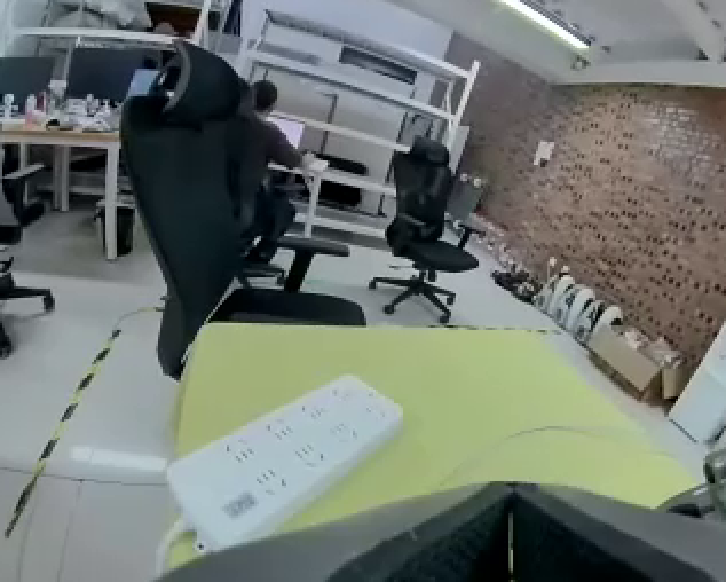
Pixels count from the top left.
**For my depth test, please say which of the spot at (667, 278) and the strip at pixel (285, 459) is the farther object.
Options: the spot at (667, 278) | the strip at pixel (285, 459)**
the spot at (667, 278)

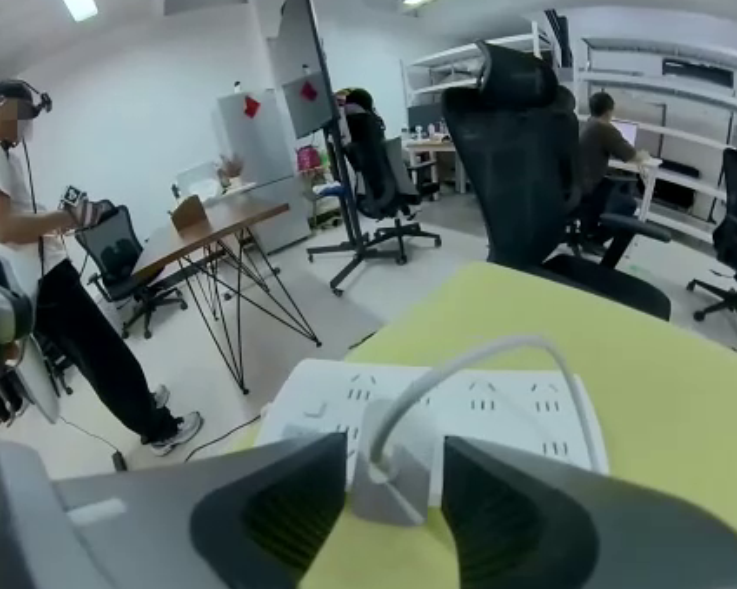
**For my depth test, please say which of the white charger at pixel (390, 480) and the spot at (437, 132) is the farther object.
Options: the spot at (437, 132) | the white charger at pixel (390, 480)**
the spot at (437, 132)

